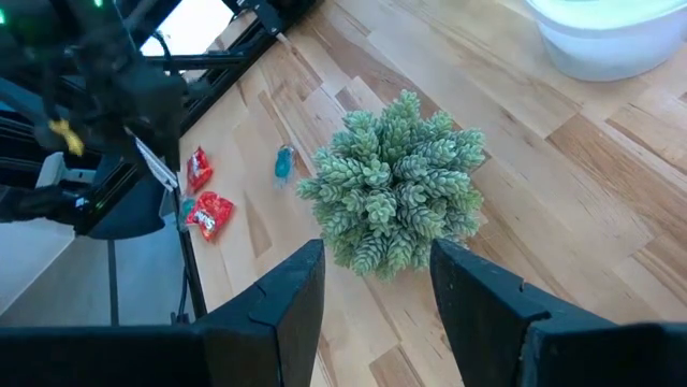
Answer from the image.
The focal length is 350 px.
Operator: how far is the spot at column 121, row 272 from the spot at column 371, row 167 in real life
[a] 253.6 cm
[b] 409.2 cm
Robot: [a]
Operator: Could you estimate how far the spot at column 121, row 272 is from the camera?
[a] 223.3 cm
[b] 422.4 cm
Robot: [a]
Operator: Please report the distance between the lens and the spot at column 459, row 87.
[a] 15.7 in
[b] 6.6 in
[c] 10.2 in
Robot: [a]
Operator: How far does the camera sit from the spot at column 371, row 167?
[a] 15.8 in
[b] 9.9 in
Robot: [b]
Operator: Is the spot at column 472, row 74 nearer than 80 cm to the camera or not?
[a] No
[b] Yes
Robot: [b]
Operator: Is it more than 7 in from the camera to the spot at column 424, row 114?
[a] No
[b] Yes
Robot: [b]
